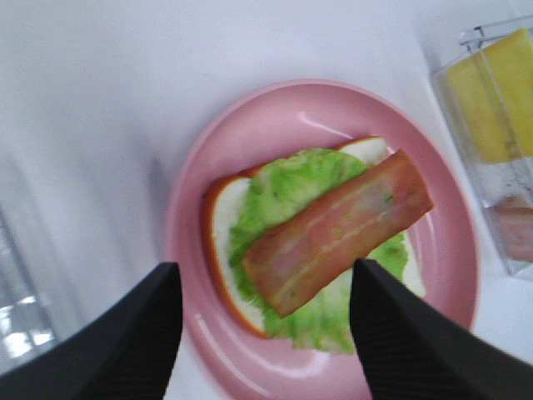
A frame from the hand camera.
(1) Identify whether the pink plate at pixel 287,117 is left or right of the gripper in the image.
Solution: right
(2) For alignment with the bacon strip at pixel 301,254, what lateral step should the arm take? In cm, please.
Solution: right 2.1
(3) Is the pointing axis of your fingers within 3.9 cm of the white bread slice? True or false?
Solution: True
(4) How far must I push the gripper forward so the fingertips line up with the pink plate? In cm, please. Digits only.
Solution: 15.7
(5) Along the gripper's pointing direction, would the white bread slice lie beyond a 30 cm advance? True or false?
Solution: False
